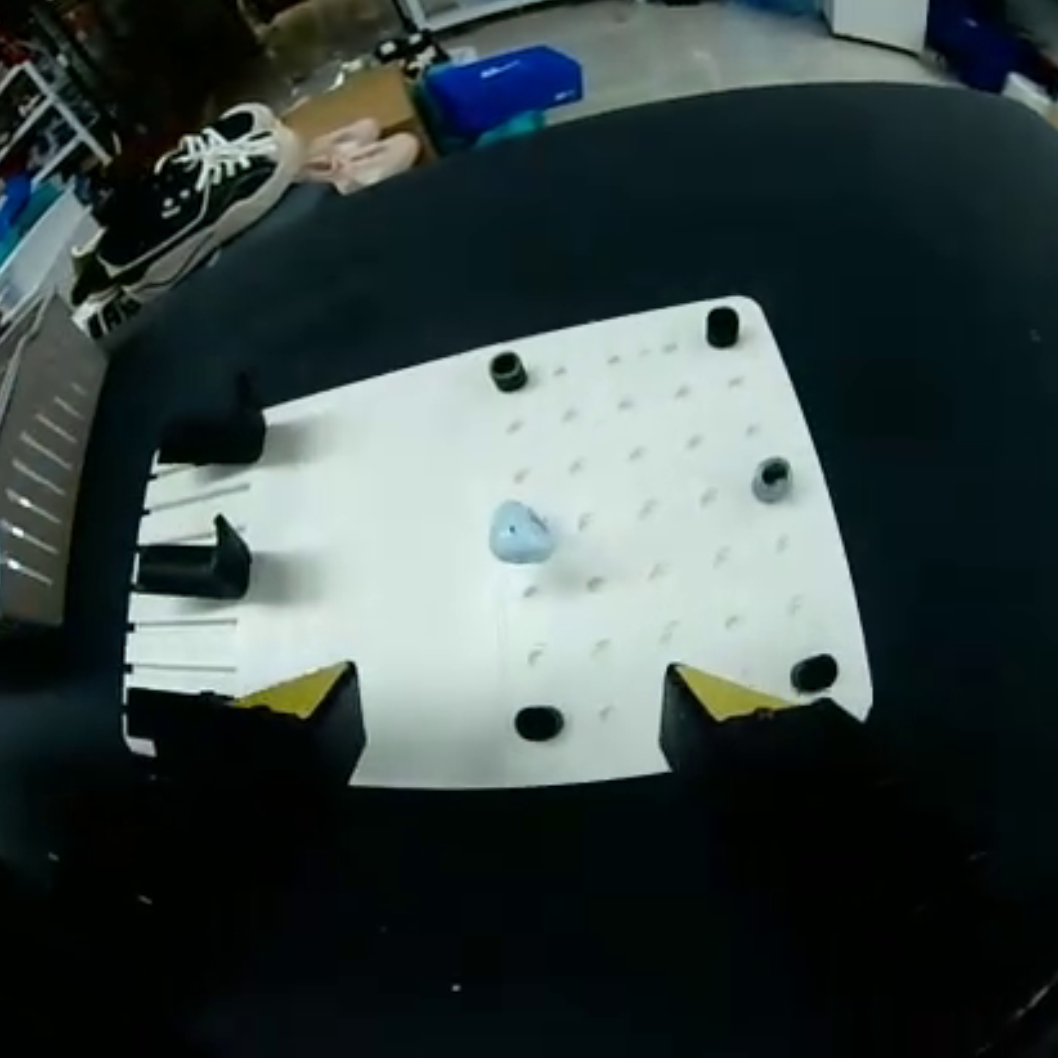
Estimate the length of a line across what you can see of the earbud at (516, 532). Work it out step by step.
Actual span ~ 1.8 cm
Endpoints: (490, 532), (554, 532)
Span in the image = 554 - 490 = 64 px
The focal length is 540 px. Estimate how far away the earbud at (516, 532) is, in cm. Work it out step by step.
Distance from the camera = focal length * actual span / span in the image = 540 * 1.8 / 64 = 15.2 cm
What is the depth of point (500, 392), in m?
0.202
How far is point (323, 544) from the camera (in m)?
0.197
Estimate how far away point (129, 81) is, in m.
2.076
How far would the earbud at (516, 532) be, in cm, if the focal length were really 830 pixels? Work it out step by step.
Distance from the camera = focal length * actual span / span in the image = 830 * 1.8 / 64 = 23.3 cm
